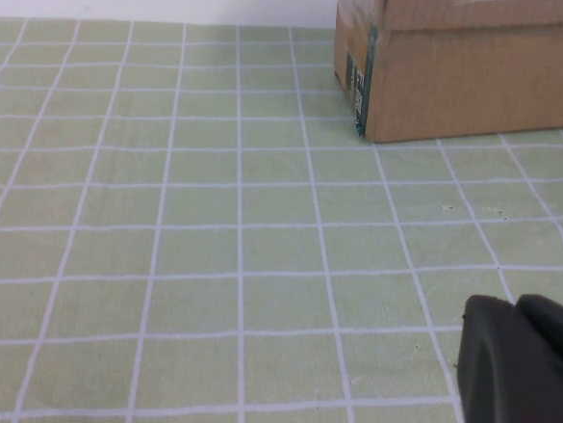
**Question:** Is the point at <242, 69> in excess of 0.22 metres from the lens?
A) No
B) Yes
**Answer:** B

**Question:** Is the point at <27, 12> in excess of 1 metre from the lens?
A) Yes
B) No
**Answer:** B

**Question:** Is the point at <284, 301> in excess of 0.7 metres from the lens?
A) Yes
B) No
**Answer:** B

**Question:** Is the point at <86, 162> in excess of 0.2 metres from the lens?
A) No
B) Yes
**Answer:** B

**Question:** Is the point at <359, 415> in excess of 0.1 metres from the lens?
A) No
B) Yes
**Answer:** B

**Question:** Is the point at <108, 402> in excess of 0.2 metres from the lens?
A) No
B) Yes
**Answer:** B

